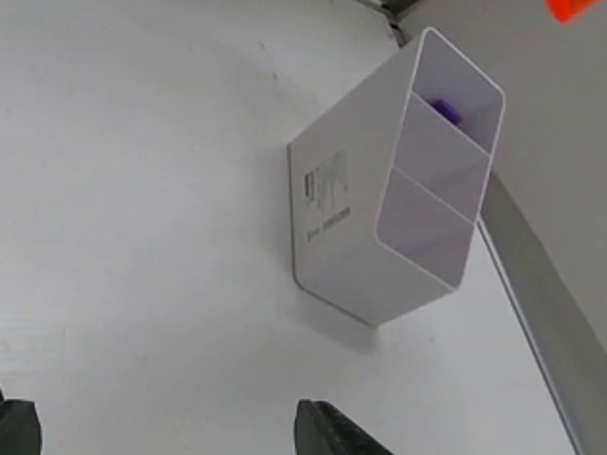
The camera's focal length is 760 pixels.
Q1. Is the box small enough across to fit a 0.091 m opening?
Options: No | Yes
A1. No

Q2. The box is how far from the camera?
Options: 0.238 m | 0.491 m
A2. 0.491 m

